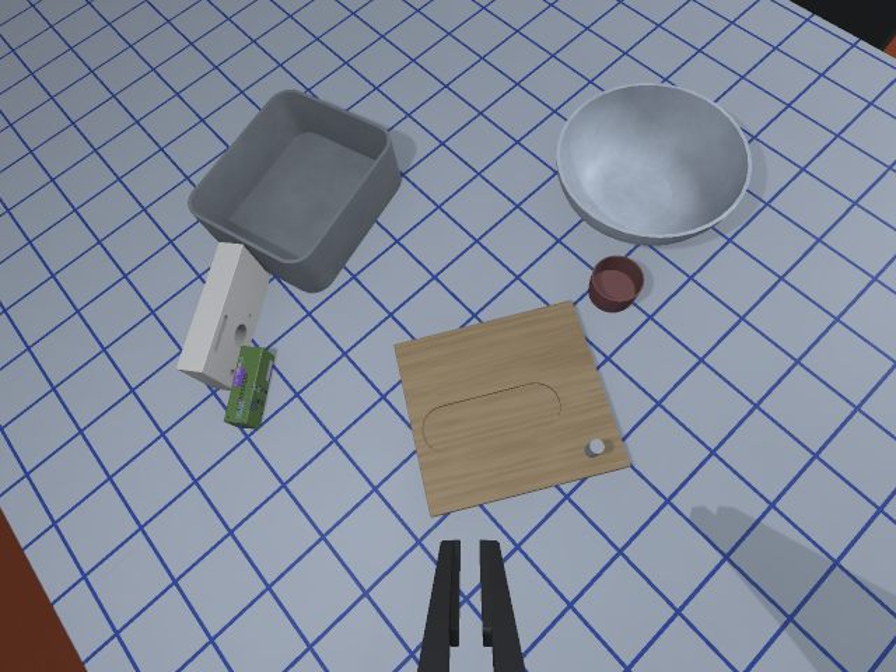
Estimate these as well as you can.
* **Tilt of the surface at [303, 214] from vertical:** 90°
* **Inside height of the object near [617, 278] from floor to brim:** 23 mm
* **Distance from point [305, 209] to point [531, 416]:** 300 mm
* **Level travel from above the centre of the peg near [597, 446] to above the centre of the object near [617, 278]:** 145 mm
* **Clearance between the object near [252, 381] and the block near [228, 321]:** 7 mm
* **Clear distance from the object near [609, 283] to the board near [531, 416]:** 18 mm
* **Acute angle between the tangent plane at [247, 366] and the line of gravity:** 90°
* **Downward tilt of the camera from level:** 69°
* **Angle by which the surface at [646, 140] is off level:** 38°
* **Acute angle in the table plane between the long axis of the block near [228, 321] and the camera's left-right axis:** 81°
